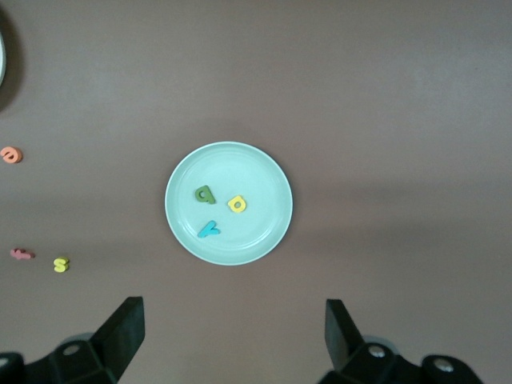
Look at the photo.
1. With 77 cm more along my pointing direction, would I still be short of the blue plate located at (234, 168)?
no
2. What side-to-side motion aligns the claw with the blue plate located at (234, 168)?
left 2.4 cm
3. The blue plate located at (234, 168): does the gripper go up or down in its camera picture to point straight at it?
up
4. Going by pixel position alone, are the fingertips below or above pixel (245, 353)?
above
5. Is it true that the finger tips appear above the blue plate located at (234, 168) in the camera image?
no
